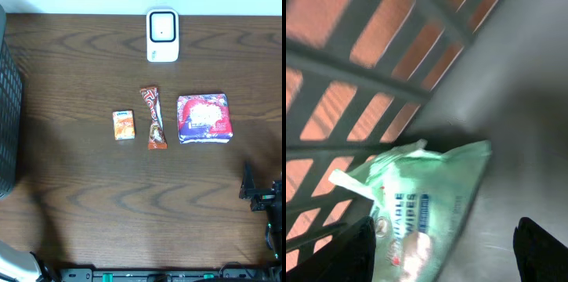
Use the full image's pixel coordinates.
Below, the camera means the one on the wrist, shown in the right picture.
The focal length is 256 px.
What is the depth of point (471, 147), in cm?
13.9
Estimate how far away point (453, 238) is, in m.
0.14
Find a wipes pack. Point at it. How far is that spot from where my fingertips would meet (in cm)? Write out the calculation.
Where the fingertips would meet: at (440, 231), depth: about 9.5 cm
Wipes pack: at (417, 196), depth: about 12.0 cm
Forward = object depth - fingertip depth = 12.0 - 9.5 = 2.5 cm
Right of the fingertips: about -1.1 cm
Down from the fingertips: about -0.8 cm
Straight-line distance = sqrt(forward^2 + right^2 + down^2) = sqrt(2.5^2 + (-1.1)^2 + (-0.8)^2) = 2.8 cm
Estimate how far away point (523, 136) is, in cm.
13.3
